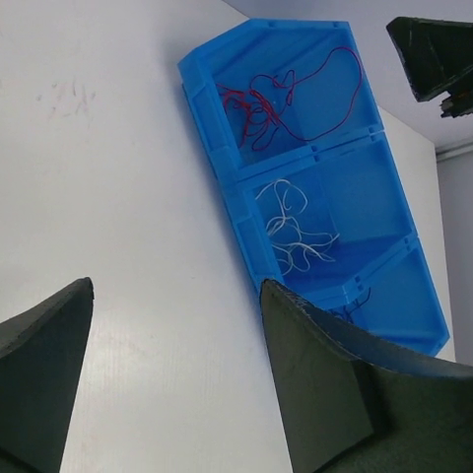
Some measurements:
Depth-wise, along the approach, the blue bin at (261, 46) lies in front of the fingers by 0.381 meters.
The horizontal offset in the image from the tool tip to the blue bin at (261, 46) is 0.097 meters right.
